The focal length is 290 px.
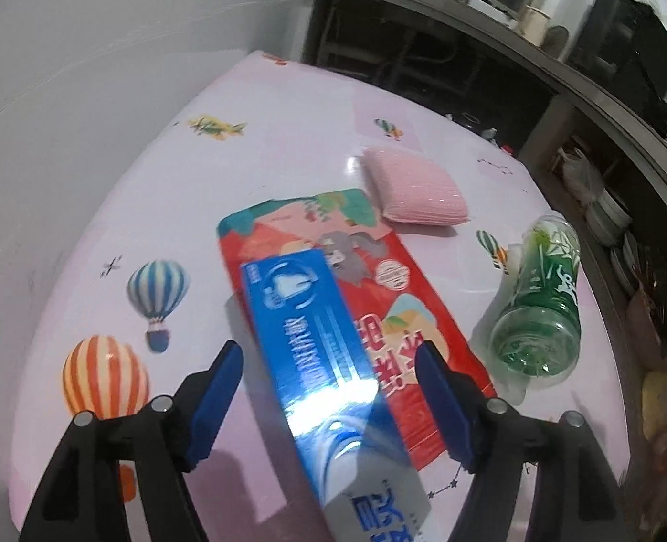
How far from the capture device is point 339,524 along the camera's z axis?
86 millimetres

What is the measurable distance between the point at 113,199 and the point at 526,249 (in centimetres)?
37.4

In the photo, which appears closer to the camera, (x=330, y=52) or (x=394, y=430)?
(x=394, y=430)

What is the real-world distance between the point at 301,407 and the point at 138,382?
0.096 metres

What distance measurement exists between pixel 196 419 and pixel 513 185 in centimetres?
49.3

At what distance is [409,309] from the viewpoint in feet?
0.656

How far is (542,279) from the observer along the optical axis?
7.03 inches

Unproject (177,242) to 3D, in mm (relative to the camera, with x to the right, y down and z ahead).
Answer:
(-110, -20, 186)

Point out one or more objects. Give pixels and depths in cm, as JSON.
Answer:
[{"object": "blue box", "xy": [325, 364], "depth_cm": 12.3}, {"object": "red packet", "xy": [364, 302], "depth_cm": 19.3}]

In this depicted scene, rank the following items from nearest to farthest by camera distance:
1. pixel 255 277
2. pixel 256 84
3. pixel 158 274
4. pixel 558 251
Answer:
1. pixel 255 277
2. pixel 158 274
3. pixel 558 251
4. pixel 256 84

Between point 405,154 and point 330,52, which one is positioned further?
point 330,52

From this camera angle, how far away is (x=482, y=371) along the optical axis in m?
0.187

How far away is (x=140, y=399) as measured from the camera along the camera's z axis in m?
0.123

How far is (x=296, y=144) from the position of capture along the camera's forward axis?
0.945ft

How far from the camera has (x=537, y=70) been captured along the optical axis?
0.749 meters

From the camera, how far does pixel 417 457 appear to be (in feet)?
0.462

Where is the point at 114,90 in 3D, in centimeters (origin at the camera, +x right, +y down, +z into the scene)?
(-19.1, -16.0, 16.7)

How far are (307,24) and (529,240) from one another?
1084 millimetres
